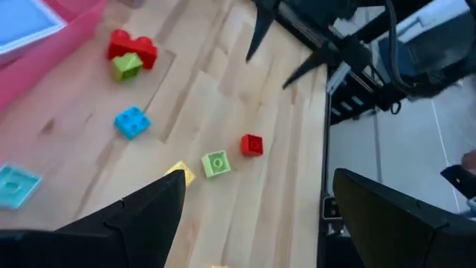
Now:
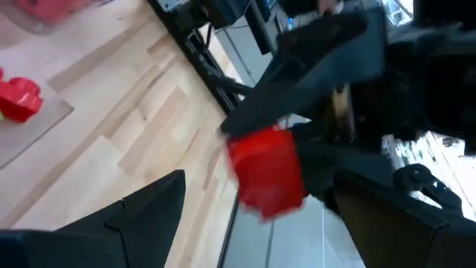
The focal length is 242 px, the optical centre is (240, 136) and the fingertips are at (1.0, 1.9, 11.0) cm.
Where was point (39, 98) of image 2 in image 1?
[155, 47]
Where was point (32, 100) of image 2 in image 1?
[152, 48]
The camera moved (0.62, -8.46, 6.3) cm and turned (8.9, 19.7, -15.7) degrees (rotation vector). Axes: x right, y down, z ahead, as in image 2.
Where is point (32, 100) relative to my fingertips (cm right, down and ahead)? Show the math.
Same point in image 1: (152, 48)
Lens distortion: small
Without the rotation = (152, 48) rotated by (-8.9, -19.7, 15.7) degrees = (78, 41)
Disparity in y = 41 - 100 = -59 px
Pixels from centre = 41 - 136 = -95 px
Depth = (focal length * move down - pixels from centre * move ahead) / disparity = (242 * (-8.46) - (-95) * 6.3) / (-59) = (-2047.32 - (-598.5)) / (-59) = -1448.82 / (-59) = 24.6 cm
Right of the camera ~ -21.5 cm
Down from the camera ~ -3.7 cm
Offset = (right, down, depth) - fingertips = (-21.5, -3.7, 24.6) - (1.0, 1.9, 11.0) = (-22.5, -5.6, 13.6) cm
Would the fingertips close on that exact spot? no
